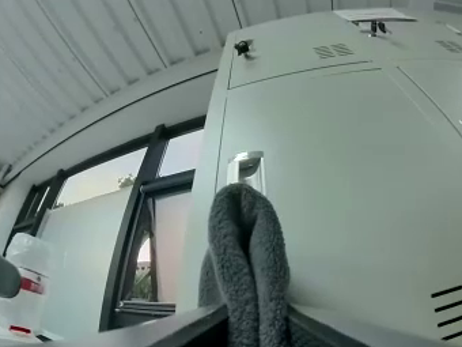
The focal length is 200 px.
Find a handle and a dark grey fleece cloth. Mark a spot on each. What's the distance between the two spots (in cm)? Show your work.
Handle: at (246, 169), depth ~ 22.4 cm
Dark grey fleece cloth: at (246, 274), depth ~ 9.9 cm
Gap across the image ~ 7.3 cm
Depth gap = 22.4 - 9.9 = 12.5 cm
Straight-line distance = sqrt(gap across the image**2 + depth gap**2) = sqrt(7.3**2 + 12.5**2) = 14.5 cm
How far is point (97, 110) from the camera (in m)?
1.70
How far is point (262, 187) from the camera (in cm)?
20.6
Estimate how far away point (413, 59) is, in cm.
27.0
